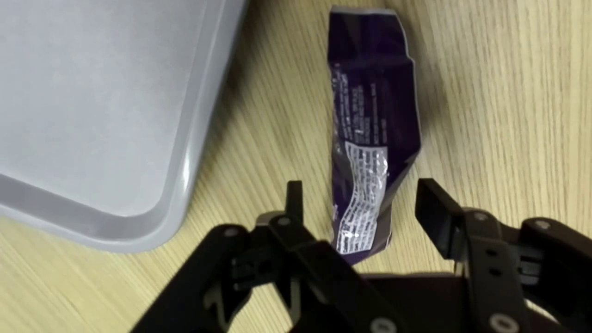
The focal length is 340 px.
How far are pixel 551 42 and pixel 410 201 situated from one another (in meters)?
0.103

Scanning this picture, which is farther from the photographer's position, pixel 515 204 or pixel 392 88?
pixel 515 204

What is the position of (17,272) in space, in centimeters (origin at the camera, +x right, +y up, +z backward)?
(-23.2, -8.7, -28.1)

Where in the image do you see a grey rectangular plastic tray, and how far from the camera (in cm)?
(101, 101), 19.4 cm

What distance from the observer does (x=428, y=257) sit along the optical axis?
22.3 cm

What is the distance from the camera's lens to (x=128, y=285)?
0.899 feet

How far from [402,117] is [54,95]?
193mm

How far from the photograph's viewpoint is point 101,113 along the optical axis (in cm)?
19.8

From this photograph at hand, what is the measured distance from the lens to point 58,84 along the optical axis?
0.192 metres

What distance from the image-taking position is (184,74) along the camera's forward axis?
0.592ft

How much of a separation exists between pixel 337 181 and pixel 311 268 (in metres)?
0.089

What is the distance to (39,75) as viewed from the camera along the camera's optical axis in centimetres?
19.0

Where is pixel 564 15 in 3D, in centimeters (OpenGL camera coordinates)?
(11.4, 6.5, -14.6)

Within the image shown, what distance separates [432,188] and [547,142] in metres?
0.074

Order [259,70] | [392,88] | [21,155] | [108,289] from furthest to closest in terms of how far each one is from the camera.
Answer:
[108,289]
[21,155]
[259,70]
[392,88]

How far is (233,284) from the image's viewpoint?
115 millimetres

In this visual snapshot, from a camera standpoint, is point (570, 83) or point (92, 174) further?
point (92, 174)

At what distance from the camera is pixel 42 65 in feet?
0.615

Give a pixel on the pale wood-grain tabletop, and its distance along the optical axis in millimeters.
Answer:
(277, 143), 195 millimeters
